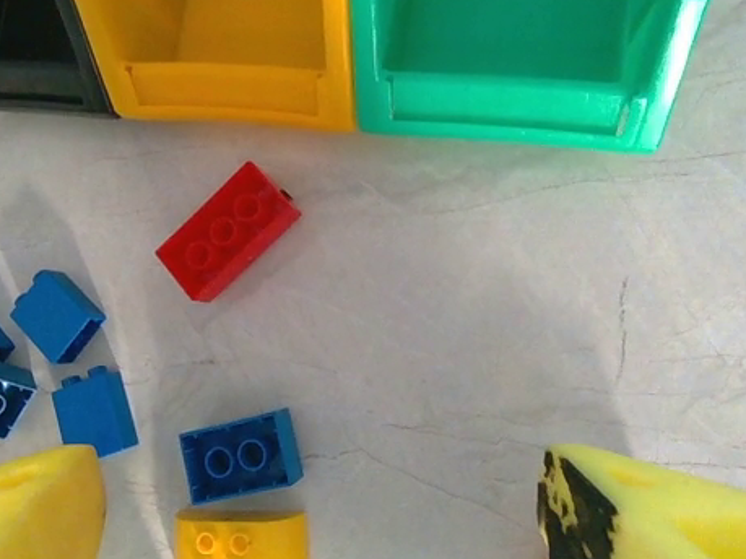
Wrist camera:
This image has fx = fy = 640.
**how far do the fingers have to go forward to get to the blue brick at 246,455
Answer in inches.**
5.6

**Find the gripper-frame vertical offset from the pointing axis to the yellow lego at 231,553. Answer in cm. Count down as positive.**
17.4

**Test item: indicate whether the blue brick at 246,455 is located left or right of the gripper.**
left

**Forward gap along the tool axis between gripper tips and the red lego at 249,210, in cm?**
20.5

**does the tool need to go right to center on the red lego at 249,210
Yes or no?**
no

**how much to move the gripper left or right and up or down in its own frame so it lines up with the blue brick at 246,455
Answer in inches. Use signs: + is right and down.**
(-1.2, 5.5)

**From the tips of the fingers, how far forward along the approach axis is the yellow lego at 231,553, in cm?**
12.0

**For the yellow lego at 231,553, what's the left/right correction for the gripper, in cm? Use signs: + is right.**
-3.6

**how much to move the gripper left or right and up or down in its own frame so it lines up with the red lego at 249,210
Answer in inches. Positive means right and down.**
(-1.2, 1.9)

